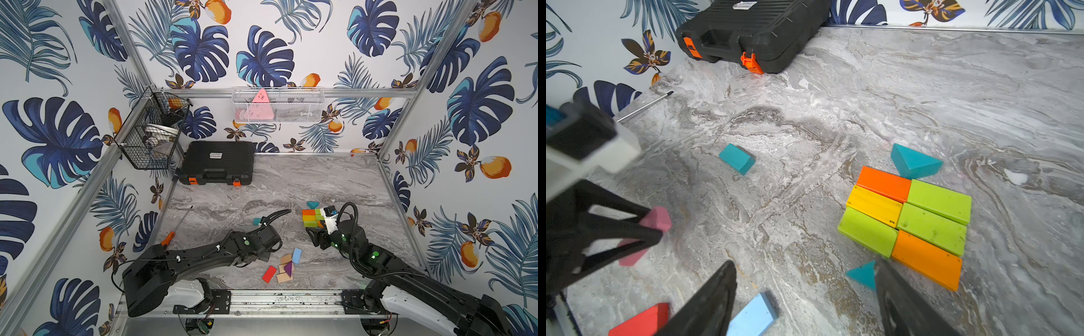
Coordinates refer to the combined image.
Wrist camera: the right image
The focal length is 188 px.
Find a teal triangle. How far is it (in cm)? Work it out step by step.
Position in the image: (913, 163)
Endpoints: (908, 178), (919, 152)
Apparent size = sqrt((919 - 908)**2 + (178 - 152)**2) = 28 px
Real size ~ 3.4 cm
Depth = focal length * real size / apparent size = 188 * 3.4 / 28 = 22.8 cm
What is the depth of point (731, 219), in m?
0.270
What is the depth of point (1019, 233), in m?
0.197
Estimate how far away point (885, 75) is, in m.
0.370
